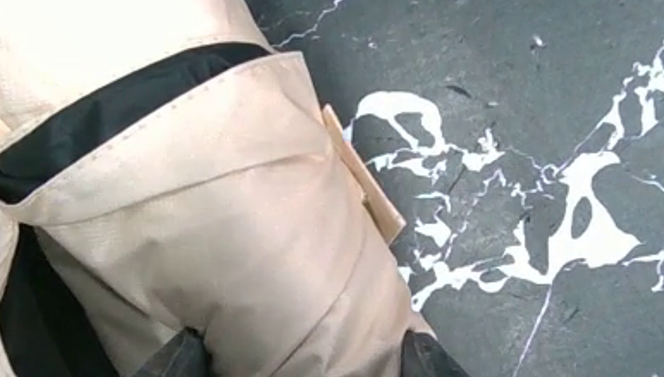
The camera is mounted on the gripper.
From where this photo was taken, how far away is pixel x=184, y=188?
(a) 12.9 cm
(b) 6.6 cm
(a)
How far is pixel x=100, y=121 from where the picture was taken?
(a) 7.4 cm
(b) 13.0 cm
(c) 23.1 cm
(b)
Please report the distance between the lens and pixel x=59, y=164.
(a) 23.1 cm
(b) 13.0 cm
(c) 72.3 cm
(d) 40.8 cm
(b)
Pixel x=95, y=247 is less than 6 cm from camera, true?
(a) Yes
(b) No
(b)
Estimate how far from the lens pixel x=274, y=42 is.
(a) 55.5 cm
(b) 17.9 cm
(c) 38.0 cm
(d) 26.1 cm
(b)
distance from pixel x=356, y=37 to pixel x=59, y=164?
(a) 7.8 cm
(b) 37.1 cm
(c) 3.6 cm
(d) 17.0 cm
(a)
